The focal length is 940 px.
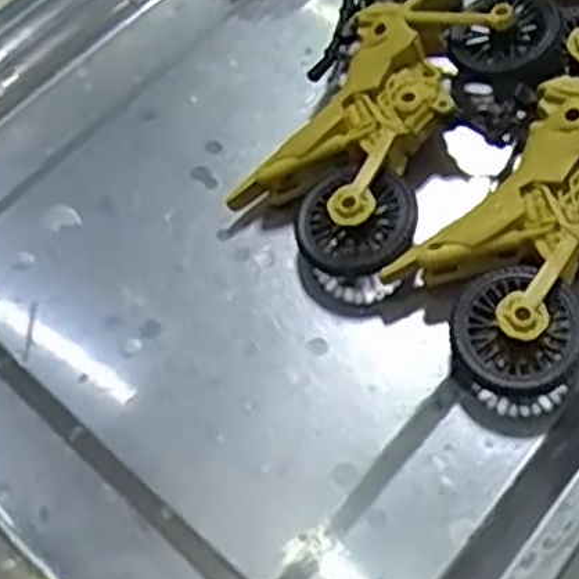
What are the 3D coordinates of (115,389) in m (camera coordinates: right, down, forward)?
(-0.051, 0.029, 0.289)

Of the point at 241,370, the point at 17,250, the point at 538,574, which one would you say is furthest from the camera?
the point at 17,250

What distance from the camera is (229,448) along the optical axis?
0.27 meters

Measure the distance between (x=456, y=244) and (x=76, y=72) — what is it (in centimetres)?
16.1

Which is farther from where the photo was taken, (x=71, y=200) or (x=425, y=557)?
(x=71, y=200)

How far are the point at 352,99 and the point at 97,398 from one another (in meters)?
0.12

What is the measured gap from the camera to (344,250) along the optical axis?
287mm

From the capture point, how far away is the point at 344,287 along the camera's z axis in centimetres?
29.0

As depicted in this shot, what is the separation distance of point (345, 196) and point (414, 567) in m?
0.10

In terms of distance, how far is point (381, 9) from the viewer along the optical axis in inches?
12.34

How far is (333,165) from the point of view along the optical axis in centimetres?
30.3

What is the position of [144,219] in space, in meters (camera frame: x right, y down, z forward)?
(-0.047, -0.023, 0.314)

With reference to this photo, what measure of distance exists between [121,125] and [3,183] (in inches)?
1.71

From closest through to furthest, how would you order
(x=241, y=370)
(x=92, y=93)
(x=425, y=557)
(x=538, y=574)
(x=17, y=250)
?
(x=538, y=574), (x=425, y=557), (x=241, y=370), (x=17, y=250), (x=92, y=93)

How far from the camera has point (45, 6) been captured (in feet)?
1.13

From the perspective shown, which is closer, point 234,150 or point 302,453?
point 302,453

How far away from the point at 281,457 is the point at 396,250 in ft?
0.22

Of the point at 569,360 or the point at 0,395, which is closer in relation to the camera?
the point at 569,360

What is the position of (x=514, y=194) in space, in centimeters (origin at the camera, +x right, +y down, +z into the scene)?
(6.8, -2.8, 27.8)

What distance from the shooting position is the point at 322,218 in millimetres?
288

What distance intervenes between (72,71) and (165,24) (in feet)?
0.13

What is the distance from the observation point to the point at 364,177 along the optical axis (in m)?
0.29

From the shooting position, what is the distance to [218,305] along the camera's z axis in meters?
0.29
